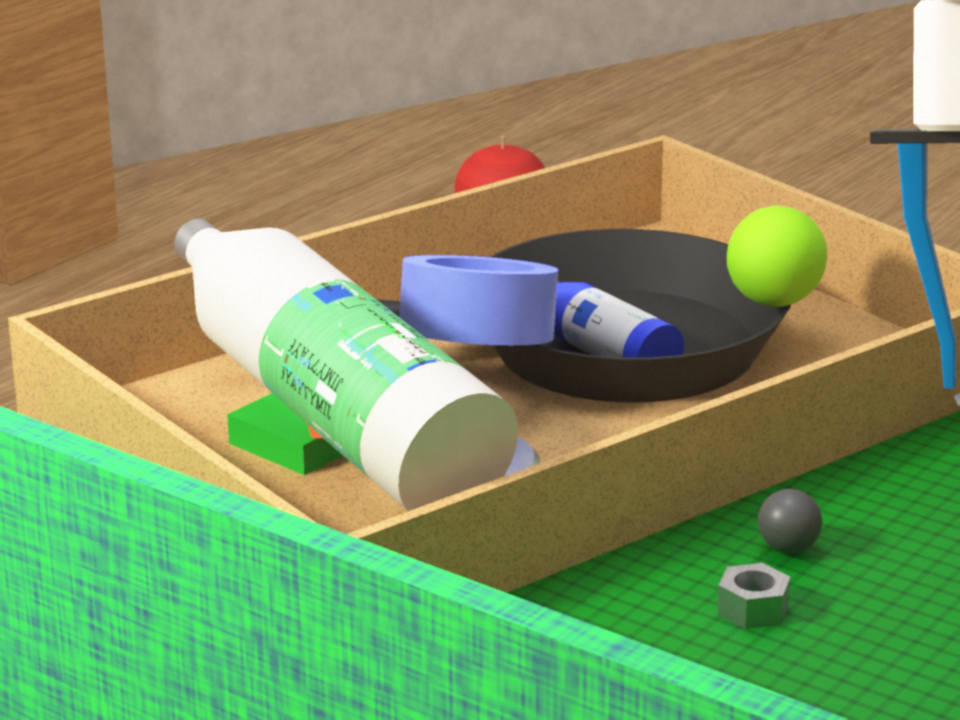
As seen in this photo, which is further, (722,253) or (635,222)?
(635,222)

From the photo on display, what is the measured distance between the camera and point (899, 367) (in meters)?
1.566

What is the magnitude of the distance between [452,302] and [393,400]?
0.634 feet

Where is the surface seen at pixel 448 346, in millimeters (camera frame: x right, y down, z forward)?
(-23, -10, 1719)

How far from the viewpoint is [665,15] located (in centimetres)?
540.5

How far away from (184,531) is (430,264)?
42.9 centimetres

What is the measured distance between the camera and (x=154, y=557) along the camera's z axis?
121.0 cm

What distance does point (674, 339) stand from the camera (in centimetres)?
164.4

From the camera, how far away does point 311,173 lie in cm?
474.1

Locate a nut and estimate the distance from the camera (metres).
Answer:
(753, 595), 1.361 metres

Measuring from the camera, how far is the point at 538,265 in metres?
1.613

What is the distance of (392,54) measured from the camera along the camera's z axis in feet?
16.536

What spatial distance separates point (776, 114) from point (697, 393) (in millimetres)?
3493

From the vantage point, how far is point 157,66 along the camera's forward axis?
15.568 ft

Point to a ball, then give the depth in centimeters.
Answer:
[790, 521], 142.2 centimeters

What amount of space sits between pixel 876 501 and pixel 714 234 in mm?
437

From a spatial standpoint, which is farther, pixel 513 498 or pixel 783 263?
pixel 783 263

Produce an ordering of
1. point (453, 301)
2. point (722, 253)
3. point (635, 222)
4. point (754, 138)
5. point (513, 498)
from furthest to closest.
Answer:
point (754, 138) > point (635, 222) > point (722, 253) > point (453, 301) > point (513, 498)

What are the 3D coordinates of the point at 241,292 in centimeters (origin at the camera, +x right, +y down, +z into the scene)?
(-15.2, -4.3, 147.4)
